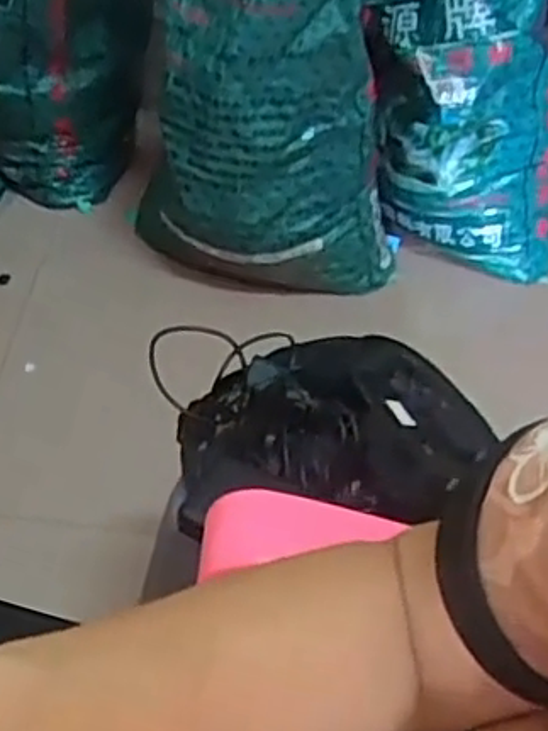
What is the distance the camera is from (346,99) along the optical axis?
3.827 ft

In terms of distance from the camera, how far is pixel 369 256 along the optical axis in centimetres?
135.7

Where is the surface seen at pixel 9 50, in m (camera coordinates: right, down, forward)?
(-0.364, -0.435, 1.266)

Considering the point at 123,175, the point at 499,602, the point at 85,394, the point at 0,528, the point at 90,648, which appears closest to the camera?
the point at 90,648

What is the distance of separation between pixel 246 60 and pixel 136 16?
39.2 cm

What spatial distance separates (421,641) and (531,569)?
0.217 feet

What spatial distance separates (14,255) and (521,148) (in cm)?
71.7

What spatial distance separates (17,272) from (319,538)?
0.946m

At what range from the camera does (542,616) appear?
12.30 inches

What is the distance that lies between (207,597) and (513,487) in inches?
4.44

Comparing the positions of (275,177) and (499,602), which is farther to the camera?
(275,177)

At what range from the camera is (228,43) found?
1.071 metres

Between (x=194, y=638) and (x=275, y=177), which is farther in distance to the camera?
(x=275, y=177)

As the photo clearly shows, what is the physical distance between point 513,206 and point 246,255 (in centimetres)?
37.3

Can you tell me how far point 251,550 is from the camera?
485mm

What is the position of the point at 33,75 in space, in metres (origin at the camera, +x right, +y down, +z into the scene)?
(-0.338, -0.408, 1.297)

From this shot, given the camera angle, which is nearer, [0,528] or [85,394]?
[0,528]

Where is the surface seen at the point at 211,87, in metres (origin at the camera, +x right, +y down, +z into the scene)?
(-0.076, -0.334, 1.125)

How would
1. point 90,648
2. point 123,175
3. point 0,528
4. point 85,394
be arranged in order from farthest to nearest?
point 123,175 > point 85,394 > point 0,528 > point 90,648

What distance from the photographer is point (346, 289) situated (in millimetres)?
1365

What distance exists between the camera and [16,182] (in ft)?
4.730

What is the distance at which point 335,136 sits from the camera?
1.194 m

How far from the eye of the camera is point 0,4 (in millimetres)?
1229
